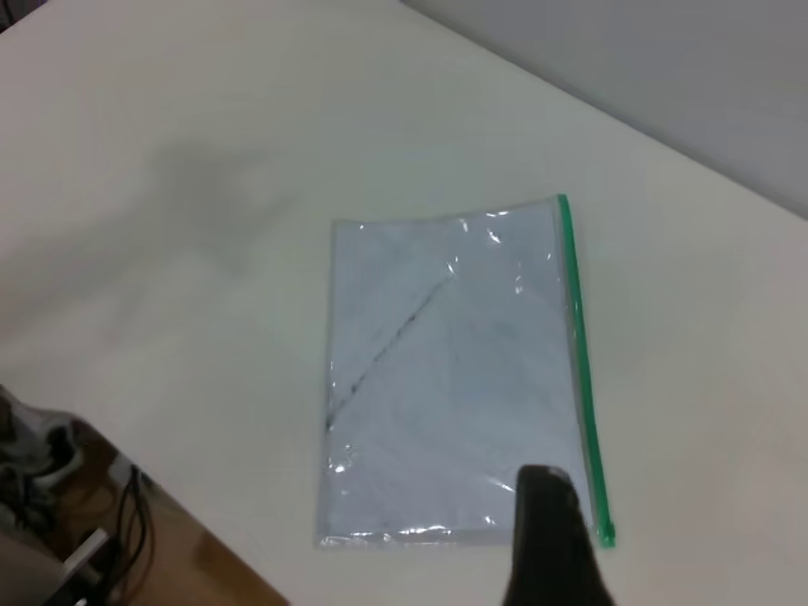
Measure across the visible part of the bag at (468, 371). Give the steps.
Real size ≈ 23.4 cm
Edges: (326, 371), (590, 371)
Size in the image = 590 − 326 = 264 px
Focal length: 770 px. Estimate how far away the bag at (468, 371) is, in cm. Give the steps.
Distance = focal length × real size ÷ size in the image = 770 × 23.4 ÷ 264 = 68.2 cm
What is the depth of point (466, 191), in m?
0.786
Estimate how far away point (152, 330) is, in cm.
72.2
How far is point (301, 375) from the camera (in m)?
0.692
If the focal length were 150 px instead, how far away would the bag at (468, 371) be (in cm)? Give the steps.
Distance = focal length × real size ÷ size in the image = 150 × 23.4 ÷ 264 = 13.3 cm
